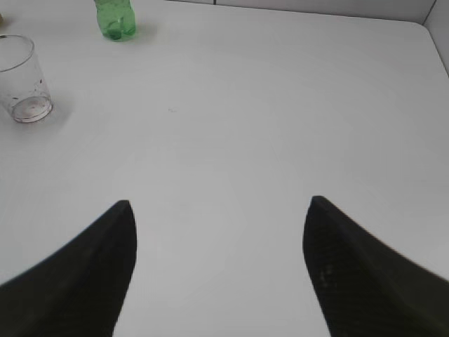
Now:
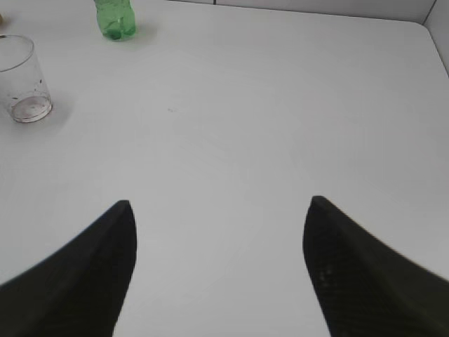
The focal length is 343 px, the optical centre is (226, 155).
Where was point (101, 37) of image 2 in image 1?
[101, 37]
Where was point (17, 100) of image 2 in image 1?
[17, 100]
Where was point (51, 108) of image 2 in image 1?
[51, 108]
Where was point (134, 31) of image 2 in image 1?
[134, 31]
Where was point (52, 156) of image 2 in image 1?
[53, 156]
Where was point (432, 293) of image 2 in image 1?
on the gripper
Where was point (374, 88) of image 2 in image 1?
[374, 88]
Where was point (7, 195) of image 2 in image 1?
[7, 195]
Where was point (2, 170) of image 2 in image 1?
[2, 170]
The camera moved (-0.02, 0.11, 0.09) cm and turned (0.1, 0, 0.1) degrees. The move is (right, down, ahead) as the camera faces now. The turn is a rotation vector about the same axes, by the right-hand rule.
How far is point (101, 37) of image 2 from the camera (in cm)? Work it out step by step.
In image 1: (101, 37)
Lens distortion: small
With the camera's turn undone = (101, 37) rotated by (-0.1, 0, -0.1) degrees = (101, 38)
Parallax in y = 38 - 37 = 1 px, too small to triangulate
Depth by eye ≈ 56.7 cm
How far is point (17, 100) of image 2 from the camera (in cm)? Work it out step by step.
In image 1: (17, 100)
Lens distortion: small
With the camera's turn undone = (17, 100) rotated by (-0.1, 0, -0.1) degrees = (17, 101)
Parallax in y = 101 - 100 = 1 px, too small to triangulate
Depth by eye ≈ 40.5 cm
